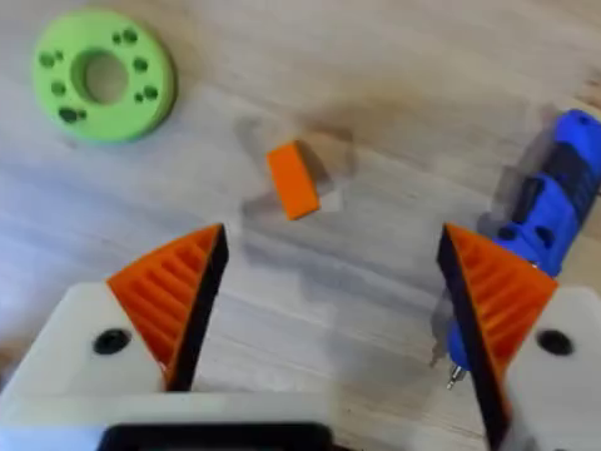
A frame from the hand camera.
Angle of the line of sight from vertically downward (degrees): 13
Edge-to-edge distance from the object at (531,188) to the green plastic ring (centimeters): 25
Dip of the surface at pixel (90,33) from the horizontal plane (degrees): 4
